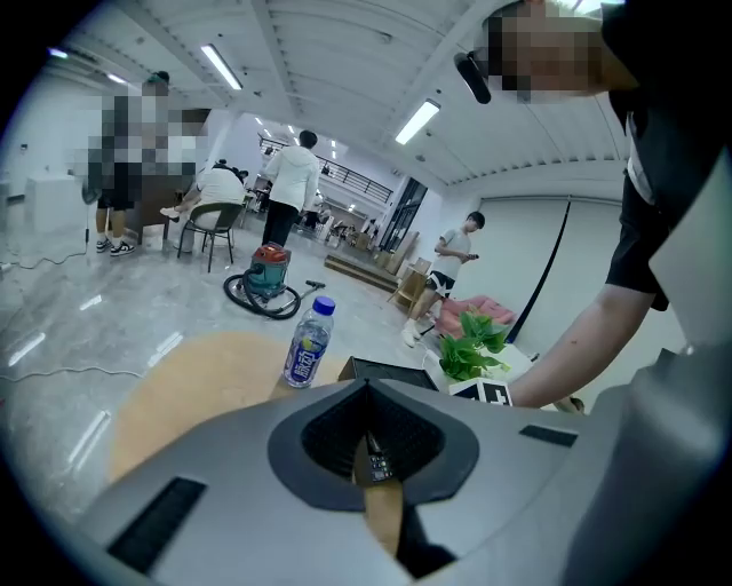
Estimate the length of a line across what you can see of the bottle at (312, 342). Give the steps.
Actual size ≈ 6.2 cm
Edge pixels: (294, 336), (326, 347)
Size in the image = √((326 − 294)² + (347 − 336)²) = 34 px
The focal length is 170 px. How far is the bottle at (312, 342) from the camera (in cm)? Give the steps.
Distance from the camera = focal length × actual size / size in the image = 170 × 6.2 / 34 = 31.0 cm
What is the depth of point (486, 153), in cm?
183.4
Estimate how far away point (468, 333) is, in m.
0.532
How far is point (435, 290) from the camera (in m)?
1.923
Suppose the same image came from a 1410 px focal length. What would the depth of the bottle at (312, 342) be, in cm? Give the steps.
Distance from the camera = focal length × actual size / size in the image = 1410 × 6.2 / 34 = 257.1 cm
